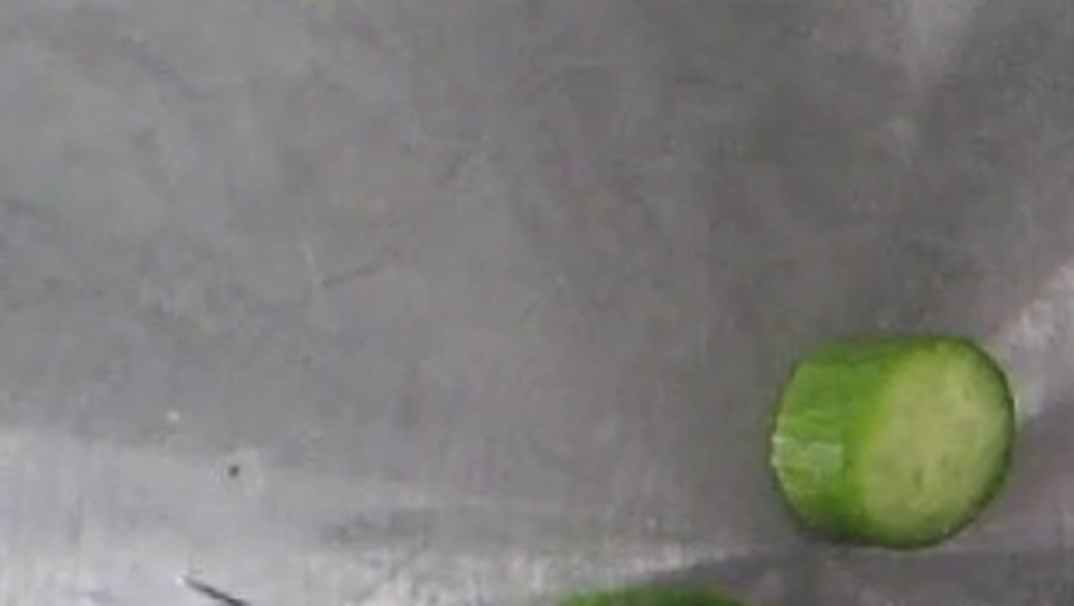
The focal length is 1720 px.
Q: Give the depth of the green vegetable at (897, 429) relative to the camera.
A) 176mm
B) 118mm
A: A) 176mm
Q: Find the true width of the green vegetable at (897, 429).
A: 26mm
